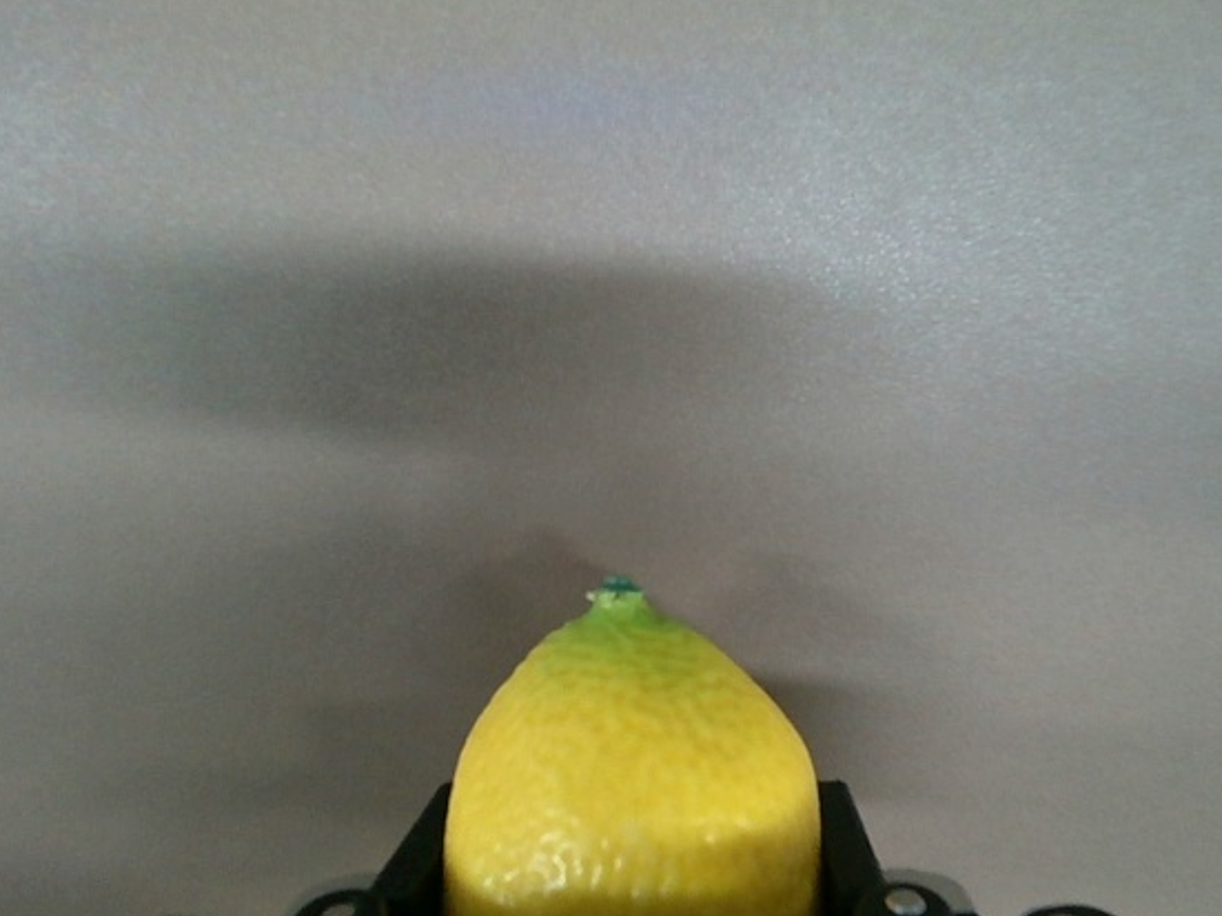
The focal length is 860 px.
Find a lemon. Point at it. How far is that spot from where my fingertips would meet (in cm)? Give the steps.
Where the fingertips would meet: at (645, 815), depth ≈ 16.4 cm
Lemon: at (635, 819), depth ≈ 11.6 cm
Ahead = object depth - fingertip depth = 11.6 - 16.4 = -4.8 cm
Right of the fingertips ≈ 0.2 cm
Down from the fingertips ≈ -1.7 cm
Total distance = sqrt(ahead^2 + right^2 + down^2) = sqrt((-4.8)^2 + 0.2^2 + (-1.7)^2) = 5.1 cm
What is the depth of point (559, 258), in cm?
15.5
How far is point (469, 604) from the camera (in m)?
0.171
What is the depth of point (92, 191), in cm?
15.2
